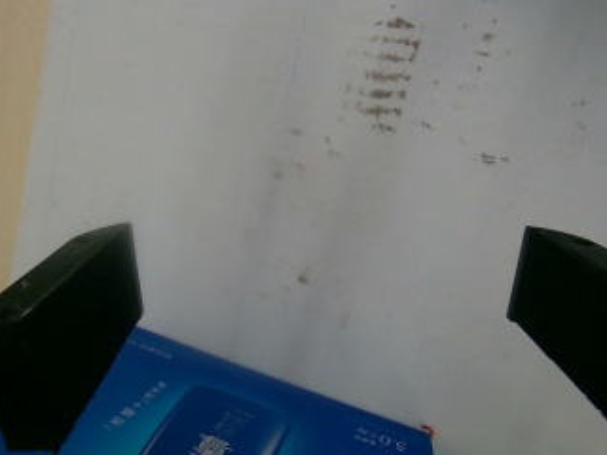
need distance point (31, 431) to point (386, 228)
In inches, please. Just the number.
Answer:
9.4
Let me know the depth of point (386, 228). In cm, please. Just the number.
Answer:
28.0
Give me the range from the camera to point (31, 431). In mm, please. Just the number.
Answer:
66
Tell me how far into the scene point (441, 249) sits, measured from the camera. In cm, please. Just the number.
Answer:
27.5
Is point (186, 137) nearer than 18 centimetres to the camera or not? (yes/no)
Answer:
No
